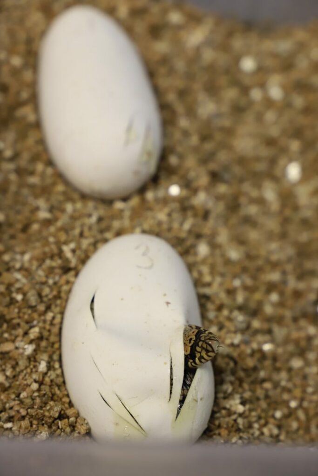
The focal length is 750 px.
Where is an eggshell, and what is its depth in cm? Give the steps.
Position in the image: (133, 344)
Opposite edges: (122, 237), (145, 438)
Size in the image = √((145 − 122)² + (438 − 237)²) = 202 px
Actual size ≈ 8.1 cm
Depth = focal length × actual size / size in the image = 750 × 8.1 / 202 = 30.1 cm
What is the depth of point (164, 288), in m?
0.309
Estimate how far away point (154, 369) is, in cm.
28.9
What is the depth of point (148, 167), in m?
0.377
